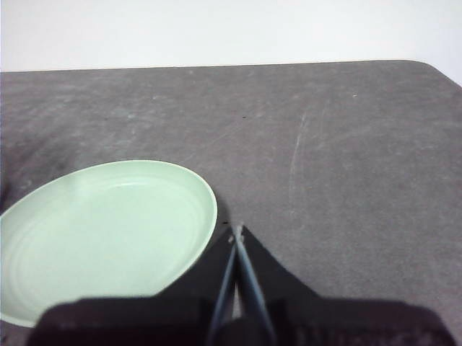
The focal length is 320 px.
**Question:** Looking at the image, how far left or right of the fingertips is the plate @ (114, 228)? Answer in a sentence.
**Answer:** The left/right displacement of the plate relative to the tool tip is 114mm to the left.

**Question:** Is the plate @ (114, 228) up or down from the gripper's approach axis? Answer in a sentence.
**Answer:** In the end effector's frame, the vertical direction toward the plate @ (114, 228) is down.

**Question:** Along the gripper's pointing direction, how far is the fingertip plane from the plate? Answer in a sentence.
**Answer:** Depth-wise, along the approach, the plate lies in front of the fingers by 151mm.

